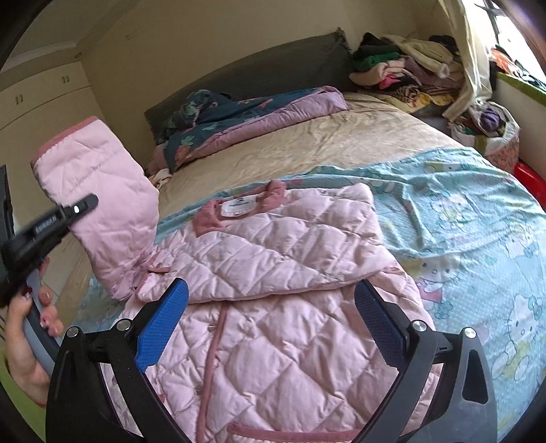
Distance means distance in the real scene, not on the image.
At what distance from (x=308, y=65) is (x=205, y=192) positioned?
1505 millimetres

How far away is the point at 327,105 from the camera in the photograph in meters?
0.977

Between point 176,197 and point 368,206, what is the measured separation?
778 mm

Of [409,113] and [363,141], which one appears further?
[409,113]

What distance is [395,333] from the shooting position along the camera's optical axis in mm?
64

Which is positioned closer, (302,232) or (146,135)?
(302,232)

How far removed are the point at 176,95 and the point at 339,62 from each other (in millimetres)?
1598

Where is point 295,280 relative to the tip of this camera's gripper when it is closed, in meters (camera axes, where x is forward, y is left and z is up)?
(0.128, -0.029, -0.035)

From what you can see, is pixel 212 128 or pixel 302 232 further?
pixel 212 128

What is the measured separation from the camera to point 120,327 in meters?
0.063

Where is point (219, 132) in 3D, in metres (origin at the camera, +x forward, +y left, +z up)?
(1.129, 0.309, 0.539)

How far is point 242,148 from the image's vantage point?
1036 millimetres

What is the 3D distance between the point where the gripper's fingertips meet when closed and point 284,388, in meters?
0.136

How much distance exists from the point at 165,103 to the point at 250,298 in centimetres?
224.9

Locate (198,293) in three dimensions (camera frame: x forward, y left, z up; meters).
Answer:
(0.291, 0.110, -0.106)

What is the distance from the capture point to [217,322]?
0.264 m

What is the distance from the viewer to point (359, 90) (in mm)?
1403

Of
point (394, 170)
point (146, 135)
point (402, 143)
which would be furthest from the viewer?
point (146, 135)

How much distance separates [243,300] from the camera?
0.922 feet

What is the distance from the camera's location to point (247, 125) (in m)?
1.093

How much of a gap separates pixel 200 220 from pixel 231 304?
25.7 cm

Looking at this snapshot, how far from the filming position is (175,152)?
123.7 cm

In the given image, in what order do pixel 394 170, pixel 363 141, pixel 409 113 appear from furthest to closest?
pixel 409 113
pixel 363 141
pixel 394 170

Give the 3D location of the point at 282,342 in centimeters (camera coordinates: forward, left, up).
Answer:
(21.1, -1.2, -13.6)

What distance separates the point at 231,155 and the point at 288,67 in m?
1.140

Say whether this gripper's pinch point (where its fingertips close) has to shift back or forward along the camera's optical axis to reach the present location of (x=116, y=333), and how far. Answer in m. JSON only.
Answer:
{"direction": "back", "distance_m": 0.071}

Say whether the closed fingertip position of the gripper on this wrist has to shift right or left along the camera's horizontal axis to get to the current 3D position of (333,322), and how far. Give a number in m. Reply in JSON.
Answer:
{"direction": "right", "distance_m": 0.068}
